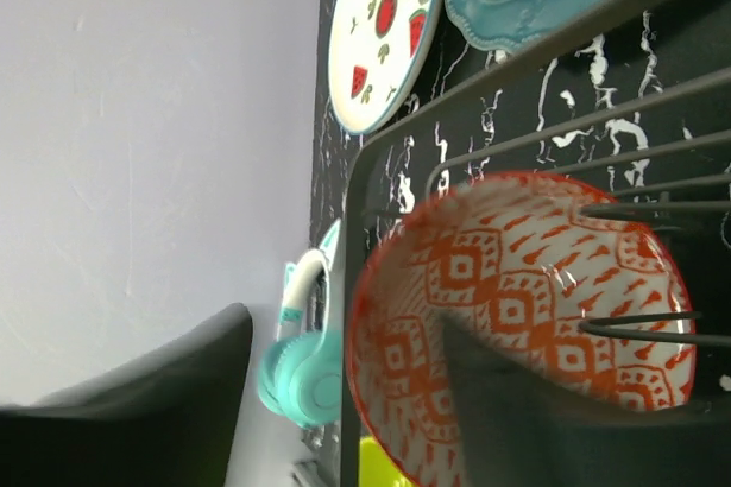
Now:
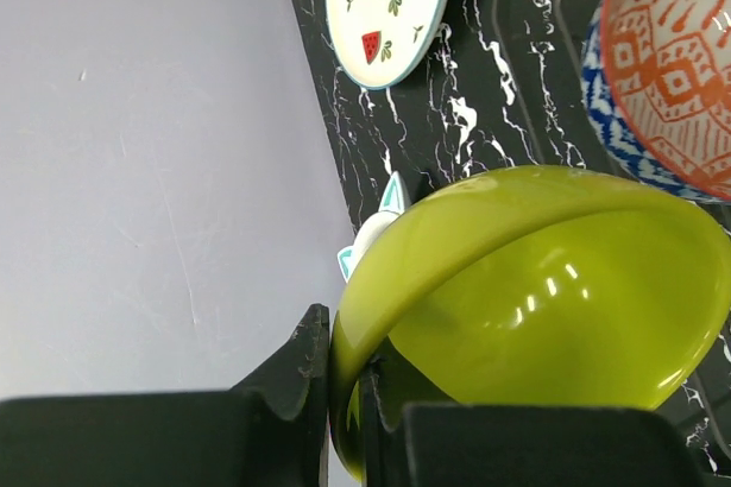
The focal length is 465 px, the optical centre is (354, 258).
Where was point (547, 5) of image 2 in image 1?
[490, 133]
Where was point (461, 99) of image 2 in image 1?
[408, 179]
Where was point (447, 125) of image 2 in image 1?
[392, 197]
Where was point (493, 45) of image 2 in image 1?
[443, 144]
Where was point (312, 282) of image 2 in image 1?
[255, 285]
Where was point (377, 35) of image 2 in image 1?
[365, 73]
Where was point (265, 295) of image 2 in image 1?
[203, 285]
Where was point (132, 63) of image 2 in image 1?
[132, 22]
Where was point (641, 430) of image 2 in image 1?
on the gripper
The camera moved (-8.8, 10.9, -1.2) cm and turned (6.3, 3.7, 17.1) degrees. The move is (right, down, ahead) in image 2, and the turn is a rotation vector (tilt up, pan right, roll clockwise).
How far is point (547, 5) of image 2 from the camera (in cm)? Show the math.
In image 1: (490, 133)
Lens distortion: small
Corrected for the turn = (490, 133) rotated by (-6.3, -3.7, -17.1) degrees = (422, 159)
Disparity in y = 159 - 5 = 154 px
Pixels from centre = 159 - 258 = -99 px
Depth = (focal length * move down - pixels from centre * move ahead) / disparity = (465 * 10.9 - (-99) * (-1.2)) / 154 = (5068.5 - 118.8) / 154 = 4949.7 / 154 = 32.1 cm
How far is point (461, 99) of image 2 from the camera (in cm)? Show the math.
In image 1: (408, 179)
Lens distortion: small
Corrected for the turn = (408, 179) rotated by (-6.3, -3.7, -17.1) degrees = (360, 223)
Disparity in y = 223 - 99 = 124 px
Pixels from centre = 223 - 258 = -35 px
Depth = (focal length * move down - pixels from centre * move ahead) / disparity = (465 * 10.9 - (-35) * (-1.2)) / 124 = (5068.5 - 42) / 124 = 5026.5 / 124 = 40.5 cm
